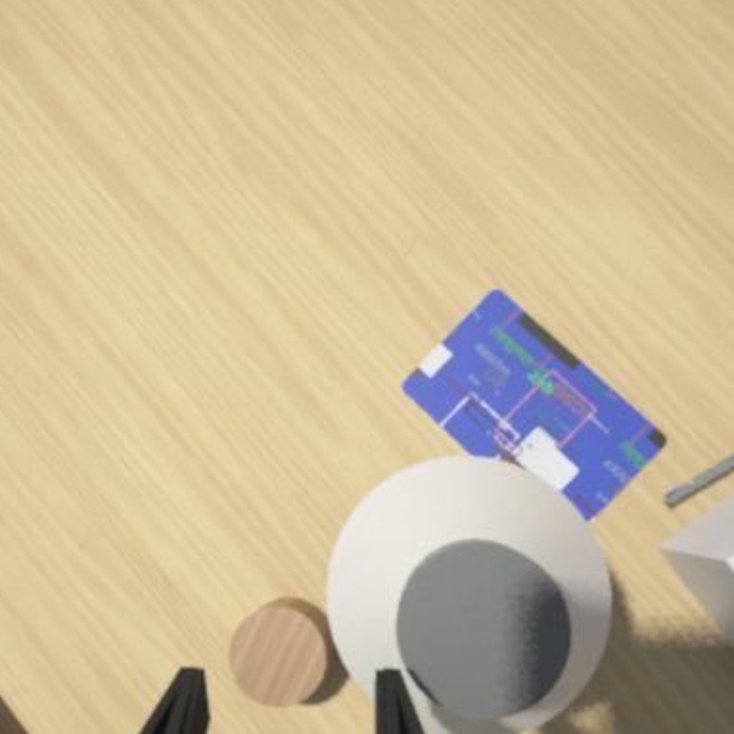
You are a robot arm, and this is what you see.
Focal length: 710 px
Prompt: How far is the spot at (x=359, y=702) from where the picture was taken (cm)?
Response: About 25.3 cm.

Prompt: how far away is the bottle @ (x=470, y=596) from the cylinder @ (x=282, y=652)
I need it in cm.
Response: Roughly 13.6 cm in a straight line.

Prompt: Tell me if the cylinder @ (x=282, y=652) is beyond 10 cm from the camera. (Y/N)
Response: Y.

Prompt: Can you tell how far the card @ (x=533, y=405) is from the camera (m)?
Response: Approximately 0.269 m.

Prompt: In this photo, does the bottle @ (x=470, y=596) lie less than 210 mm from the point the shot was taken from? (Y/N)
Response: Y.

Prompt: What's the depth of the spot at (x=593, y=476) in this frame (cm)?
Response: 26.2 cm.

